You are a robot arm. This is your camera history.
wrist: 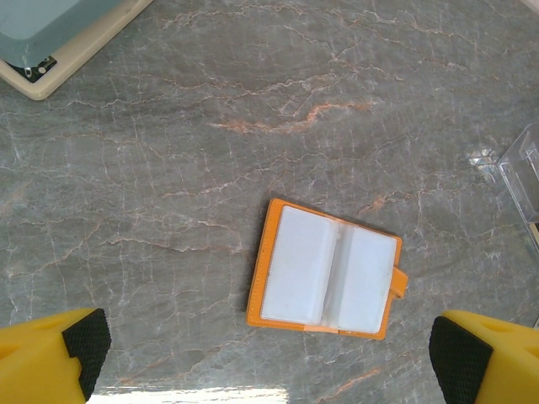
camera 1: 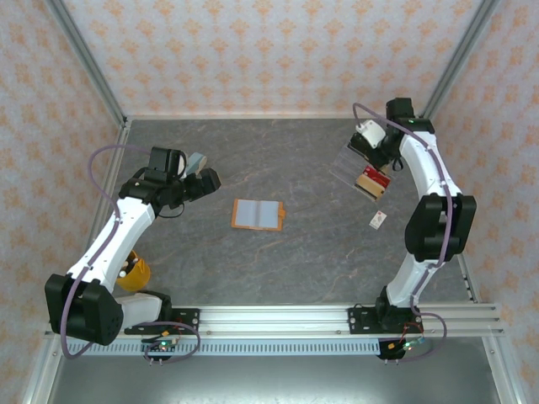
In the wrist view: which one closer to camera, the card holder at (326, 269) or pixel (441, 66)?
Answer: the card holder at (326, 269)
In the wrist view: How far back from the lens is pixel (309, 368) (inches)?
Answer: about 11.7 in
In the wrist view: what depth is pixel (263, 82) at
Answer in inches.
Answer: about 11.4 in
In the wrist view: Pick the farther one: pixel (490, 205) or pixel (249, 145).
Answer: pixel (490, 205)
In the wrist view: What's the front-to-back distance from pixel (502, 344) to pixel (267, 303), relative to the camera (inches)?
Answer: about 7.9 in
